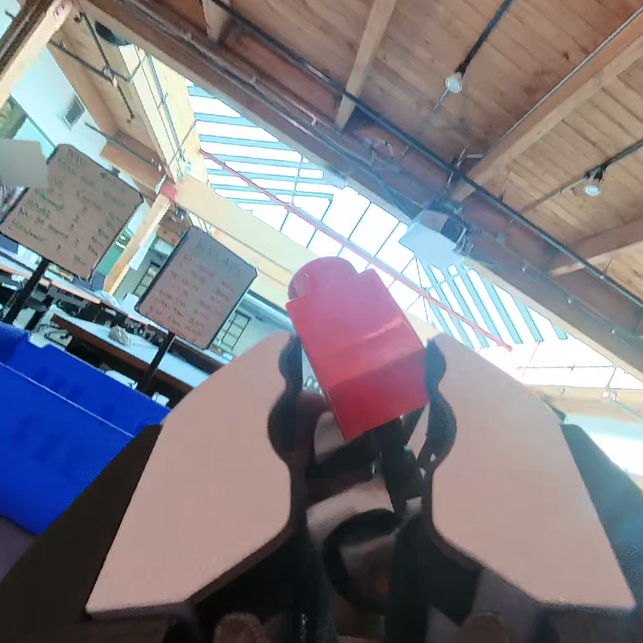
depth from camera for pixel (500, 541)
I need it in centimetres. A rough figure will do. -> 6
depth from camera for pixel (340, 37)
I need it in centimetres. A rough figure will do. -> 388
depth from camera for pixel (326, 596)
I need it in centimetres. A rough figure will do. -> 19
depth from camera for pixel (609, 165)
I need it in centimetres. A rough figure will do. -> 329
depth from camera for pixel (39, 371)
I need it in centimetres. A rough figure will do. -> 60
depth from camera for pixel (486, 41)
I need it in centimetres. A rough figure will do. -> 313
